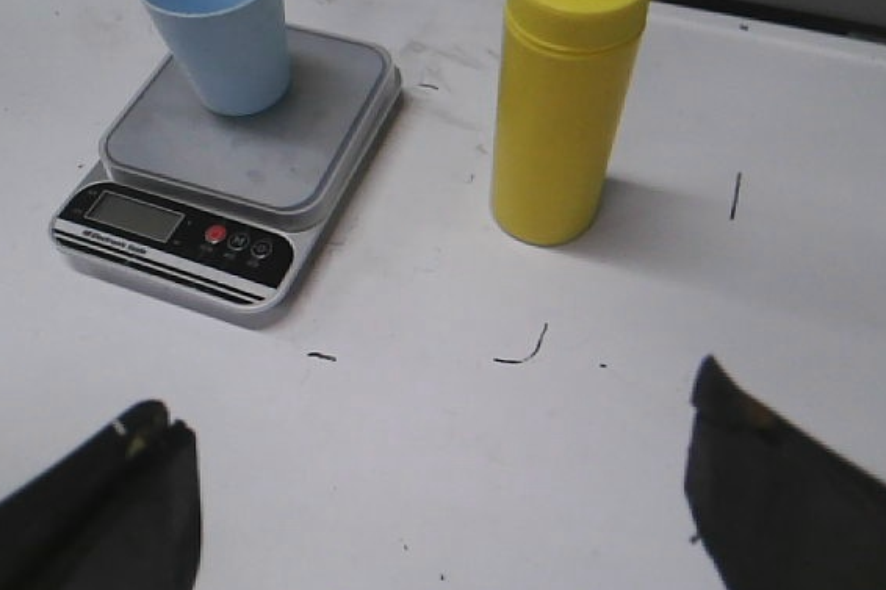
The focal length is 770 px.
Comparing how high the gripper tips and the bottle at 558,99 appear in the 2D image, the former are lower.
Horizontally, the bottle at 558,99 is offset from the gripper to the right.
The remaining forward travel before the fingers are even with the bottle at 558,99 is 25.4 cm.
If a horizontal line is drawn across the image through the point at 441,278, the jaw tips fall below it.
